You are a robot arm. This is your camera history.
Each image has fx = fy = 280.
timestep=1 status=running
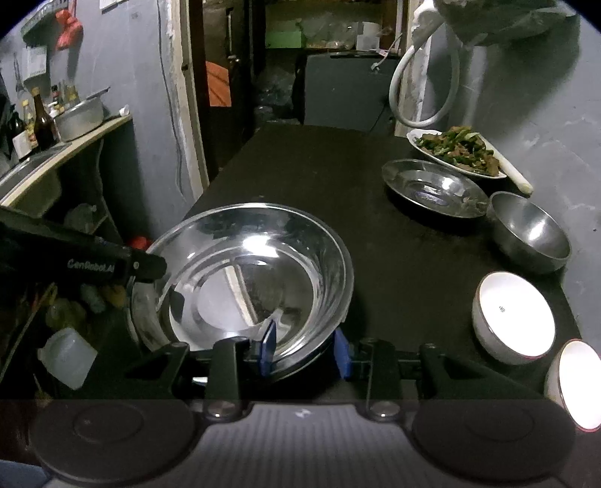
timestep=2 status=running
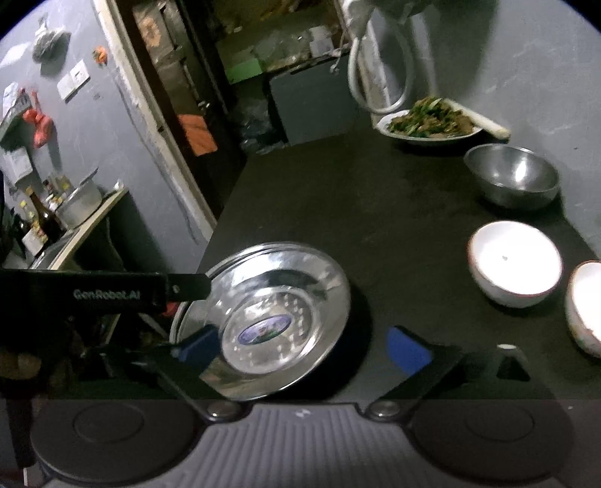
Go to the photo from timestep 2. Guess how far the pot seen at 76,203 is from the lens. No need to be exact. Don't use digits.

seven hundred forty-eight millimetres

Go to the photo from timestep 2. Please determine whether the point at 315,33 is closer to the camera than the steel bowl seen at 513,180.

nope

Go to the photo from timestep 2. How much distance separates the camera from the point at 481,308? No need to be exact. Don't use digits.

one hundred ninety-seven millimetres

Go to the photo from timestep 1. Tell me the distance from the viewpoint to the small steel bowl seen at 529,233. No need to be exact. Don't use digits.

two hundred sixty-nine millimetres

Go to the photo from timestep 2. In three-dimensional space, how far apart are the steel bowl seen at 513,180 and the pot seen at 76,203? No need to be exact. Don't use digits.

one thousand two hundred five millimetres

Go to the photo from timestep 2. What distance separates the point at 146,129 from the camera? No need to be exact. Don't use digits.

seven hundred sixty-six millimetres

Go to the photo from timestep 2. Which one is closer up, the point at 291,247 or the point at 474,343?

the point at 474,343

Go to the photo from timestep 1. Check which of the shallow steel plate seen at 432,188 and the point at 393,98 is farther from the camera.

the point at 393,98

